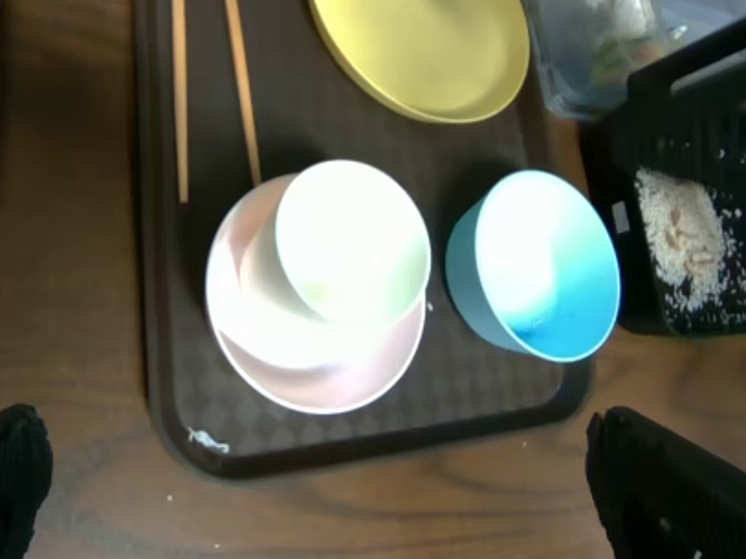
the light blue bowl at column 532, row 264 left-right relation to gripper = Right
the wooden chopstick at column 246, row 120 ahead of fingertips along the gripper's axis = 273 mm
remaining stroke from the gripper tips to the light blue bowl = 289 mm
